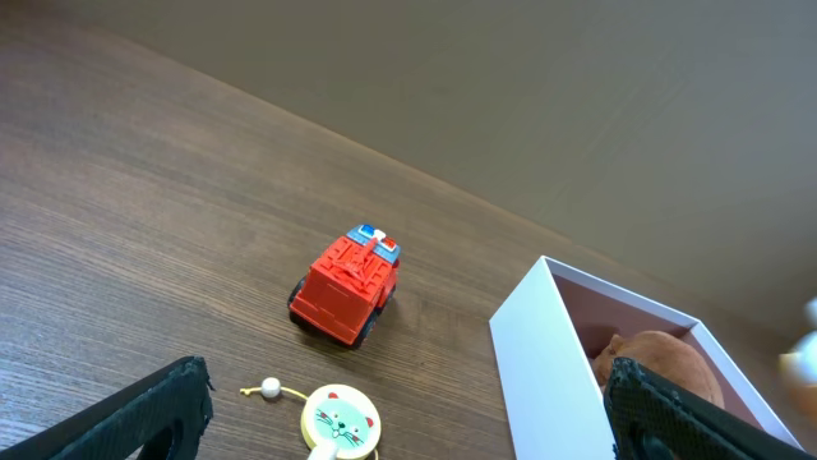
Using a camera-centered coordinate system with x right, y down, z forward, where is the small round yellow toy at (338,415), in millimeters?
-44, 115, 257
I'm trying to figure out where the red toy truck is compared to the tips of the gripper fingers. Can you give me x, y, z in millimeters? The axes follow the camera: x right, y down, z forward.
-43, 7, 175
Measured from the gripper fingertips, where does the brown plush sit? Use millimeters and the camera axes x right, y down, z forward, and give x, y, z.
211, 68, 247
